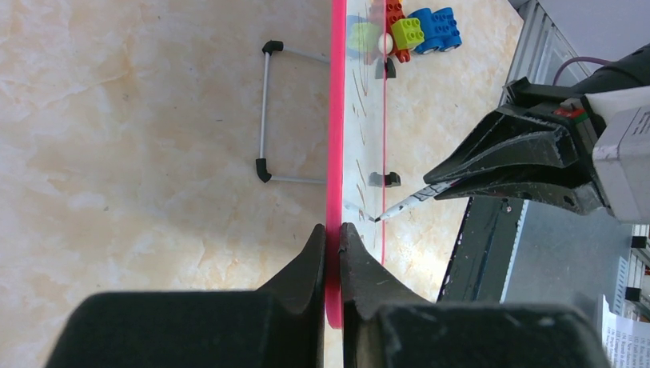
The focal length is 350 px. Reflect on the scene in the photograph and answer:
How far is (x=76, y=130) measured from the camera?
0.294 m

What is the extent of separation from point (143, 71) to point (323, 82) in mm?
192

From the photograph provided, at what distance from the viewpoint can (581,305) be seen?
2.084 feet

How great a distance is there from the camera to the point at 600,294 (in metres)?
0.673

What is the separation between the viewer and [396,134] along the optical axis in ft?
1.529

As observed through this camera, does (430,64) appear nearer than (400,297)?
No

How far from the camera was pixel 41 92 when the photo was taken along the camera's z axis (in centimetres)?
28.6

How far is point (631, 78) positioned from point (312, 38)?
31.4cm

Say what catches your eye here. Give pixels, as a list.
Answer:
- wire stand leg (264,115)

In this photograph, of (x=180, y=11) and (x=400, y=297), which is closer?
(x=400, y=297)

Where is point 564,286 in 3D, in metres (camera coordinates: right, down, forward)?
(0.440, 0.189, 0.615)

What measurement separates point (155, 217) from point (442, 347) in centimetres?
32.8

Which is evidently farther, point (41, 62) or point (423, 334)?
point (41, 62)

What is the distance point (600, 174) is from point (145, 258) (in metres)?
0.329

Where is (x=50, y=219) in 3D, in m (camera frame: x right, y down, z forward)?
(-0.219, 0.028, 0.279)

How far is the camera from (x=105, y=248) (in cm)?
29.4

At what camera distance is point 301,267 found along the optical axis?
9.5 centimetres

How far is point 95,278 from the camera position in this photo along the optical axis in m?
0.288
